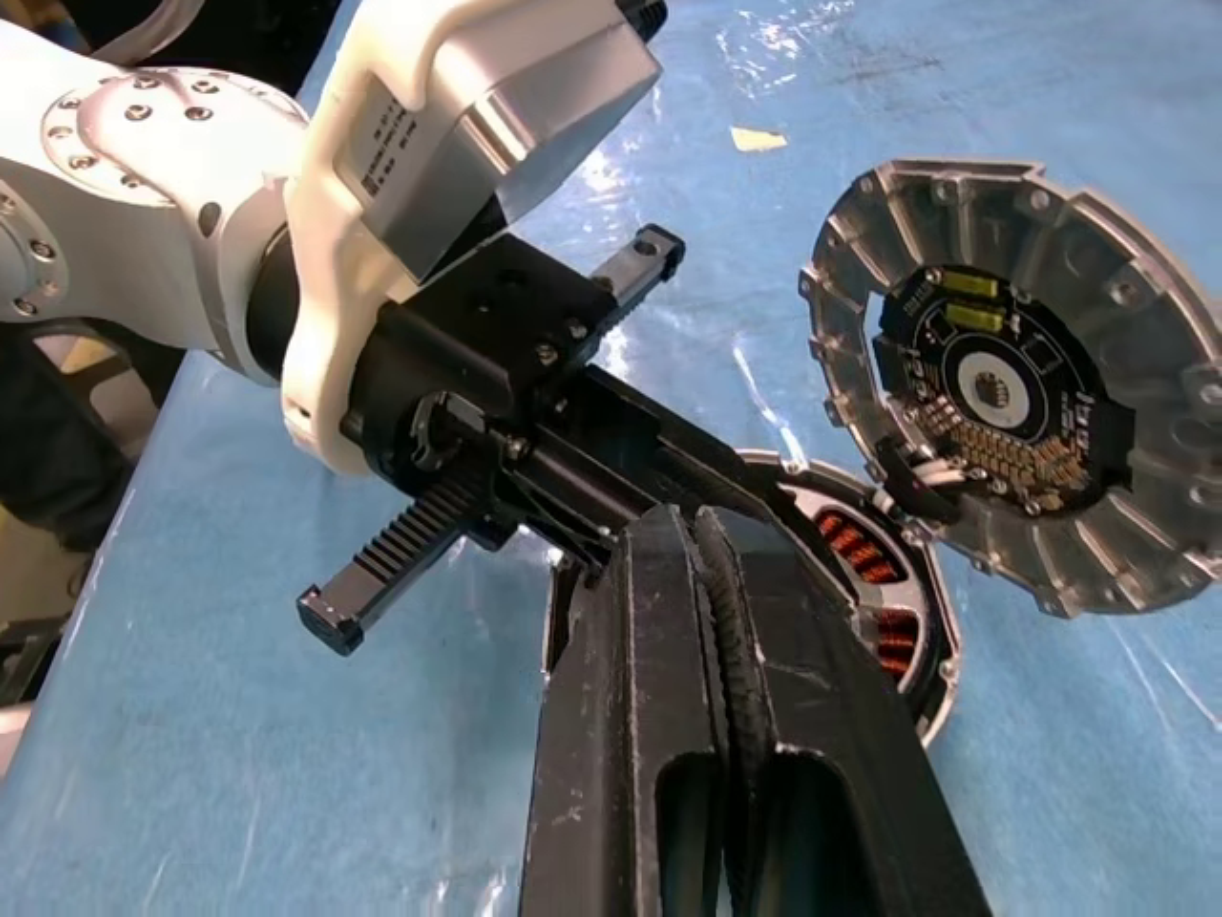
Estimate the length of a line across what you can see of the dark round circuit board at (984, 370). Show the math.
Actual span: about 5.0 cm
Endpoints: (905, 282), (1098, 497)
Span in pixels = sqrt((1098 - 905)^2 + (497 - 282)^2) = 289 px
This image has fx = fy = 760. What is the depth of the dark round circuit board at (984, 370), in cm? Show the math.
Distance from the camera = focal length * actual span / span in pixels = 760 * 5.0 / 289 = 13.1 cm
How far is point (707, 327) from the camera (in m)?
0.28
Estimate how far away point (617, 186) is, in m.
0.36
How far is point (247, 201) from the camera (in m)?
0.15
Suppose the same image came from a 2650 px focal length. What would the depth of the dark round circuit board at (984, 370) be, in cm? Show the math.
Distance from the camera = focal length * actual span / span in pixels = 2650 * 5.0 / 289 = 45.8 cm
